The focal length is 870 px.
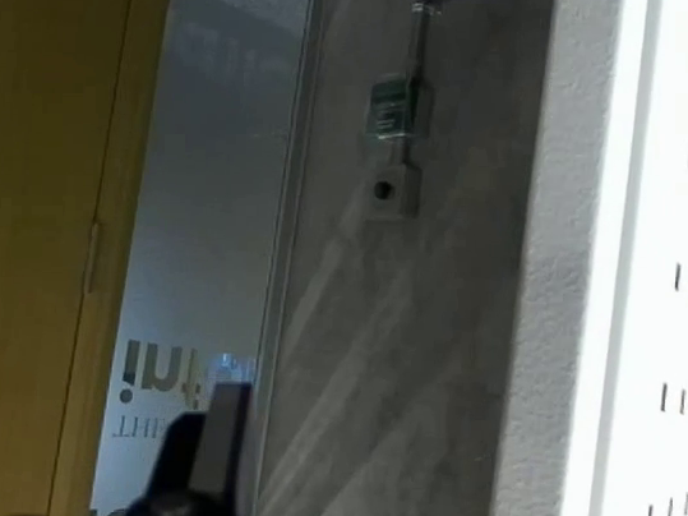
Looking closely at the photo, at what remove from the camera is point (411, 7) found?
1494mm

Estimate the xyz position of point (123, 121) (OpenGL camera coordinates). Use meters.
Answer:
(-0.324, 0.198, -1.282)

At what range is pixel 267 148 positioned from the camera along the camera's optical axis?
62.82 inches

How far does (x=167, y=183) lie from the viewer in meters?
1.457

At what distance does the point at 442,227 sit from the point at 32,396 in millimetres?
655

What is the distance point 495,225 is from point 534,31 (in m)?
0.291

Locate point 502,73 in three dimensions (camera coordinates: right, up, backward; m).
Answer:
(0.237, 0.277, -1.342)

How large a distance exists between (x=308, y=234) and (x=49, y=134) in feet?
1.712

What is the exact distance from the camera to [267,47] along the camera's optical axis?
62.89 inches

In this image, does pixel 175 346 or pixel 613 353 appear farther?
pixel 175 346

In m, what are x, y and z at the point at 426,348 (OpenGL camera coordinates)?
(0.127, -0.139, -1.346)

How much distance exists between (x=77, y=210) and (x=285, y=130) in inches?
19.90

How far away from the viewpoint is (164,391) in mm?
1444

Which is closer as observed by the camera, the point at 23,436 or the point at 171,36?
the point at 23,436

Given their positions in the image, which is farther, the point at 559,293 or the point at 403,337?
the point at 403,337

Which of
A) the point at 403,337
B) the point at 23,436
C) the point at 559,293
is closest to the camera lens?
the point at 559,293

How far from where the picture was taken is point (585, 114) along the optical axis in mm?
195

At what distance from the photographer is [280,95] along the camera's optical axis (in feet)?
5.312

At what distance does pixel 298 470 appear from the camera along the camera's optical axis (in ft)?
4.876

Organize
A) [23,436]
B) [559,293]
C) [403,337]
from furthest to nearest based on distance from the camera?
[403,337]
[23,436]
[559,293]

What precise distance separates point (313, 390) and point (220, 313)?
211 millimetres

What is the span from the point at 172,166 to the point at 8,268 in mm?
382

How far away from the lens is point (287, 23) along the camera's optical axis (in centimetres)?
163.0
